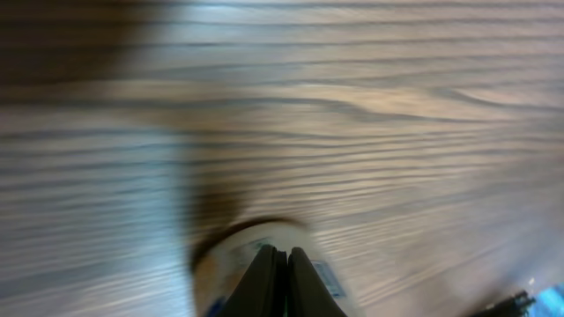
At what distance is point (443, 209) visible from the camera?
0.199 meters

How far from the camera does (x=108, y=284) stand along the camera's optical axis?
121 mm

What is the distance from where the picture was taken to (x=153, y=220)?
0.363 feet

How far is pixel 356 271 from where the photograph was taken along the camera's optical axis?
202 mm

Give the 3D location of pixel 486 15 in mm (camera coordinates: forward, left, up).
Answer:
(116, -83, 59)

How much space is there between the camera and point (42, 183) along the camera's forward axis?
0.087 m

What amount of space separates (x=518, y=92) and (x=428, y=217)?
0.093 metres

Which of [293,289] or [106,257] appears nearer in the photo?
[293,289]

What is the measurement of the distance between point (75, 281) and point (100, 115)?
2.93 inches

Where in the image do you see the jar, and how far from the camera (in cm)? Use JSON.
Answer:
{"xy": [231, 263], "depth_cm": 11.7}

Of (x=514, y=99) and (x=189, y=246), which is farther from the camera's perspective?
(x=514, y=99)

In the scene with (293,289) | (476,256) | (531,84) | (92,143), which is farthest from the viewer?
(476,256)

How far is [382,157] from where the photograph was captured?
0.462ft

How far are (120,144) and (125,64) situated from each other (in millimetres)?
26

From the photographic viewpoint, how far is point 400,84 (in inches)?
4.68

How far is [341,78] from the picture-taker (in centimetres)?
10.7

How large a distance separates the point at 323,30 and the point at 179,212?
8.6cm

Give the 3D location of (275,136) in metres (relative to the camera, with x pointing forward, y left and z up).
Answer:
(0.110, 0.003, 0.009)
